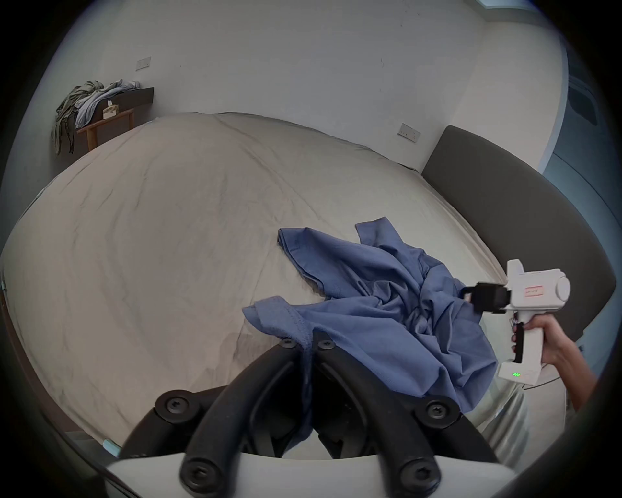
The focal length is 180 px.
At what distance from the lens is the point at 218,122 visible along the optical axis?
75.0 centimetres

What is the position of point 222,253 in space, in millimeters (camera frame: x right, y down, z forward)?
(-125, 5, 240)

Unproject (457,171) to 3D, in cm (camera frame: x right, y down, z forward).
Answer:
(93.8, -50.5, 86.9)

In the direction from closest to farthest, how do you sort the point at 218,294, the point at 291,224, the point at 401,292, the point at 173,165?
the point at 218,294
the point at 401,292
the point at 291,224
the point at 173,165

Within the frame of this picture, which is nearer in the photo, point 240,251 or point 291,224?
point 240,251

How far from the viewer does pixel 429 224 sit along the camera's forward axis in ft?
1.814

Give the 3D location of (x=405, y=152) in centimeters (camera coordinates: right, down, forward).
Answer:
(72.7, -75.4, 117.5)

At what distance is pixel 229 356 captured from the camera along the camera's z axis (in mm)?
157

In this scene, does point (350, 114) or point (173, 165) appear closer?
point (173, 165)

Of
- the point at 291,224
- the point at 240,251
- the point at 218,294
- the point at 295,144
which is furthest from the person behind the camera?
the point at 295,144

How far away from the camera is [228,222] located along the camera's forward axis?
0.282 meters

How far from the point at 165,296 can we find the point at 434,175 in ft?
5.034

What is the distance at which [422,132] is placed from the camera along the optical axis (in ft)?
3.404

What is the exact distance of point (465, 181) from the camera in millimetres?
805

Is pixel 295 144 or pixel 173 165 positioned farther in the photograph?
pixel 295 144

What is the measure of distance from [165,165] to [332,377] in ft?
1.850

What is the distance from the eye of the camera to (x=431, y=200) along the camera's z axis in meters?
0.781

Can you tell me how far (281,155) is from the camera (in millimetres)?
553

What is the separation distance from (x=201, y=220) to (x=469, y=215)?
119.3cm

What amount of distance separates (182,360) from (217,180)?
356 millimetres

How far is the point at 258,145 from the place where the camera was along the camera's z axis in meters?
0.580

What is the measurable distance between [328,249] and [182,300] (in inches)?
7.97

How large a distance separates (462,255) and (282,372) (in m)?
0.668
